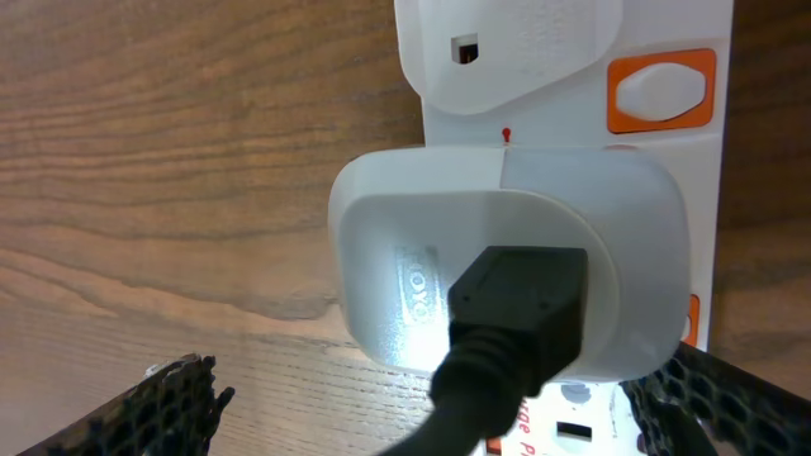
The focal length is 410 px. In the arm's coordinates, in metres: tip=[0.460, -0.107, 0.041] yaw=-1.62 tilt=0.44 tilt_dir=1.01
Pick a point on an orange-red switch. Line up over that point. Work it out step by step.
Orange-red switch: at (659, 91)
Going straight down, the gripper lands at: (400, 376)
Gap right in the picture ≈ 0.047 m
Gap up in the picture ≈ 0.063 m
Picture right, in the arm's axes = (cos(yaw), sin(yaw)) = (cos(-1.62), sin(-1.62)) = (-0.049, -0.999)
Picture up, in the arm's axes = (-sin(yaw), cos(yaw)) = (0.999, -0.049)
Move = gap right × picture right + gap up × picture up = 0.047 × (-0.049, -0.999) + 0.063 × (0.999, -0.049) = (0.061, -0.050) m
New position = tip + move = (0.460, -0.107) + (0.061, -0.050) = (0.521, -0.157) m
Length of the move = √(0.061² + (-0.050)²) = 0.079 m
Already lined up (within 0.02 m)? 0.079 ≥ 0.02, so no
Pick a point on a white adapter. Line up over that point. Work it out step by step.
White adapter: at (507, 218)
Going straight down, the gripper lands at: (400, 376)
Gap right in the picture ≈ 0.023 m
Gap up in the picture ≈ 0.040 m
Picture right, in the arm's axes = (cos(yaw), sin(yaw)) = (cos(-1.62), sin(-1.62)) = (-0.049, -0.999)
Picture up, in the arm's axes = (-sin(yaw), cos(yaw)) = (0.999, -0.049)
Move = gap right × picture right + gap up × picture up = 0.023 × (-0.049, -0.999) + 0.040 × (0.999, -0.049) = (0.039, -0.025) m
New position = tip + move = (0.460, -0.107) + (0.039, -0.025) = (0.499, -0.132) m
Length of the move = √(0.039² + (-0.025)²) = 0.046 m
Already lined up (within 0.02 m)? 0.046 ≥ 0.02, so no
